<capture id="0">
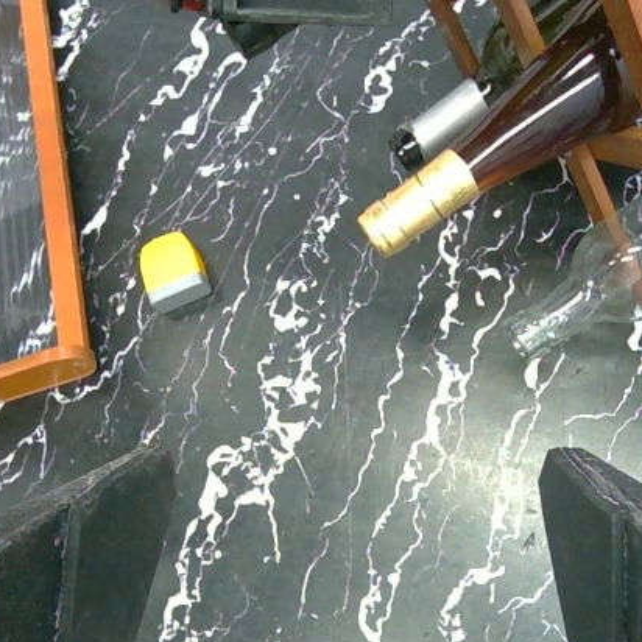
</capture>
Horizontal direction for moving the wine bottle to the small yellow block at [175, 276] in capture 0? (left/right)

Left

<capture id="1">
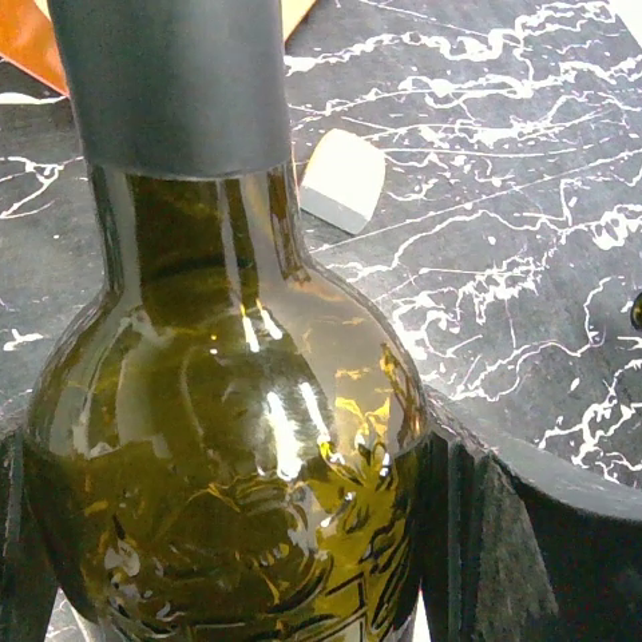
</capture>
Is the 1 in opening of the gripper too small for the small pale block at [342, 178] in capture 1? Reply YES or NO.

YES

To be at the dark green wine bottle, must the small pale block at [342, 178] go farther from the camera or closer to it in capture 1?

Closer

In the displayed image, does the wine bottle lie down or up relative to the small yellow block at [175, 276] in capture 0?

Up

